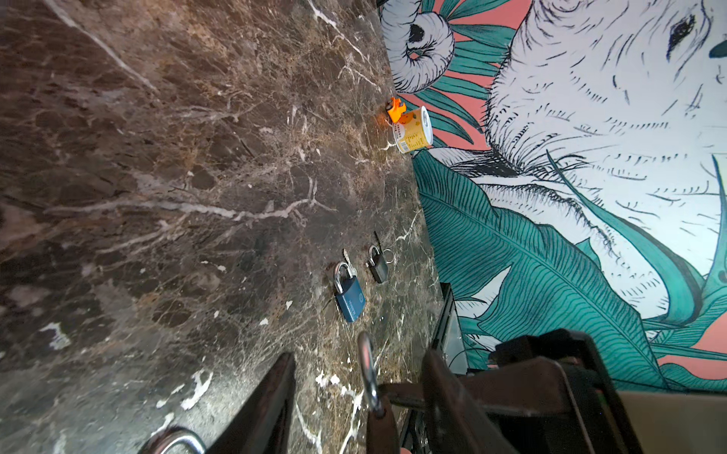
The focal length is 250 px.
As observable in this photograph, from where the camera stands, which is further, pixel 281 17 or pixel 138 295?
pixel 281 17

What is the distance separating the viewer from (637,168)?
492 mm

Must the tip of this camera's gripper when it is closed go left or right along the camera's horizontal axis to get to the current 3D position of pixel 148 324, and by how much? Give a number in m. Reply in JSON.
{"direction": "left", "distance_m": 0.116}

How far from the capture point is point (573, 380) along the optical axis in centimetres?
10.8

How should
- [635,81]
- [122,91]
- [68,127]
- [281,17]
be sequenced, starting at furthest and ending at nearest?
[635,81] → [281,17] → [122,91] → [68,127]

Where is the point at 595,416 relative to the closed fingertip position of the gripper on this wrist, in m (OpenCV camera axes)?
(0.097, 0.023, 0.008)

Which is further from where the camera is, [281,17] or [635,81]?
[635,81]

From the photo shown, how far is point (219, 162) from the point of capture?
195 millimetres

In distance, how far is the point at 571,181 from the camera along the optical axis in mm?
545

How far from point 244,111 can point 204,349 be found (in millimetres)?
176

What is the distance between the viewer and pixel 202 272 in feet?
0.56

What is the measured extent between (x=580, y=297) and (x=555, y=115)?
1.286 feet

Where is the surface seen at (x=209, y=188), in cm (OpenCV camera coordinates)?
(-10.6, -2.0, 18.5)

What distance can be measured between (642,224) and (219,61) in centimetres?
75.8

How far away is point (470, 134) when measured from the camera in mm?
616

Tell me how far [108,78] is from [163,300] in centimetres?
12.3

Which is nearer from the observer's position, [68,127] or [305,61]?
[68,127]

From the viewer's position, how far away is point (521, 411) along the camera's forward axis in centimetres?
10.3

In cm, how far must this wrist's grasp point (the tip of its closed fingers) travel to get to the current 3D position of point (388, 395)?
3.2

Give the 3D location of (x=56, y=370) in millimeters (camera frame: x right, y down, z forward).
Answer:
(-133, 64, 113)

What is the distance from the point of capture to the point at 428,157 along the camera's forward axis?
2.210ft

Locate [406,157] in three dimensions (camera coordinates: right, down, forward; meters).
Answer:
(0.115, -0.132, 0.584)

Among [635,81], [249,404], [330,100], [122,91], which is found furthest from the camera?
[635,81]

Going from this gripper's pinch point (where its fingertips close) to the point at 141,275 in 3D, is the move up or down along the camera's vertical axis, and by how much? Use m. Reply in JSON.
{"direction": "up", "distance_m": 0.021}

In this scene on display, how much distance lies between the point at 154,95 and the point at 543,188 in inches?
27.04

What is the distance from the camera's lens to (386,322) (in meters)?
0.38

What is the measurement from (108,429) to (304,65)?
12.97 inches
